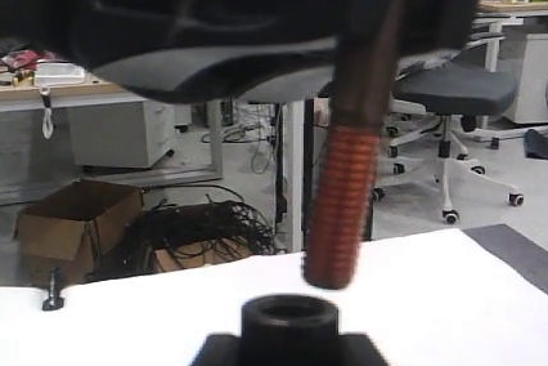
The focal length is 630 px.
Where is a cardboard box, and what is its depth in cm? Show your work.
Location: (68, 230)
Opposite edges: (25, 260), (142, 197)
Size in pixels = √((142 − 25)² + (260 − 197)²) = 133 px
Actual size ≈ 42.8 cm
Distance = focal length × actual size ÷ size in pixels = 630 × 42.8 ÷ 133 = 202.7 cm
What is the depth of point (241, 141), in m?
3.539
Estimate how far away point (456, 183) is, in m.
2.948
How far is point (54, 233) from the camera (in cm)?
198.0
